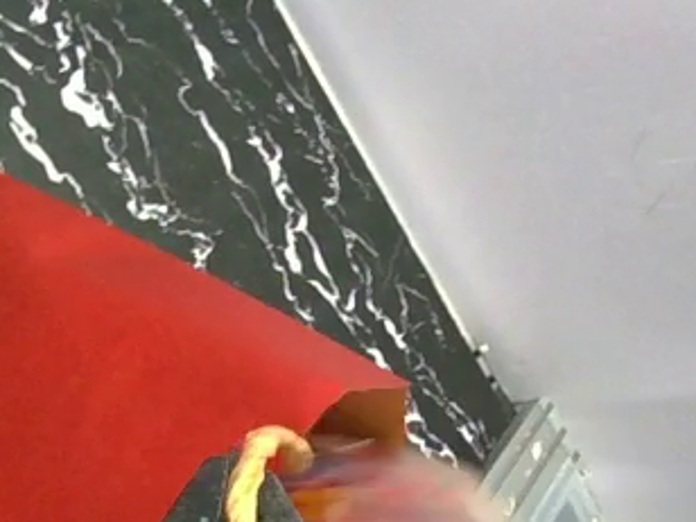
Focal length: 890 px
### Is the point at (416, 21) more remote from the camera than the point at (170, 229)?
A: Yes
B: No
A: Yes

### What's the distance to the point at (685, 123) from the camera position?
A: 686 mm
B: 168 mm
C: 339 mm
A: 686 mm

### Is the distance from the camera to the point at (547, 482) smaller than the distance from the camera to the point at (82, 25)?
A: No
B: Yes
A: No

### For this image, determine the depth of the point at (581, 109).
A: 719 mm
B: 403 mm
A: 719 mm

